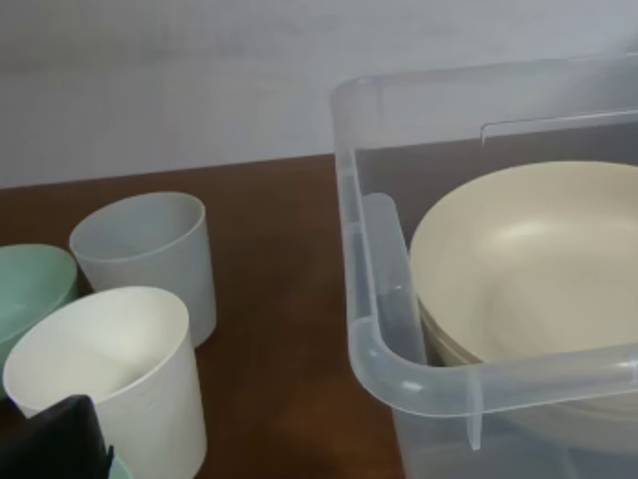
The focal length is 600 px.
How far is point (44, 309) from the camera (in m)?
0.415
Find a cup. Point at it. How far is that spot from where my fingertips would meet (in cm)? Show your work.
Where the fingertips would meet: at (388, 425), depth ~ 9.5 cm
Cup: at (105, 351), depth ~ 29.2 cm
Ahead = object depth - fingertip depth = 29.2 - 9.5 = 19.7 cm
Right of the fingertips ~ -14.2 cm
Down from the fingertips ~ 3.4 cm
Straight-line distance = sqrt(ahead**2 + right**2 + down**2) = sqrt(19.7**2 + (-14.2)**2 + 3.4**2) = 24.5 cm
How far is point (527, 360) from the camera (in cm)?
15.6
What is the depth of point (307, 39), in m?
0.562
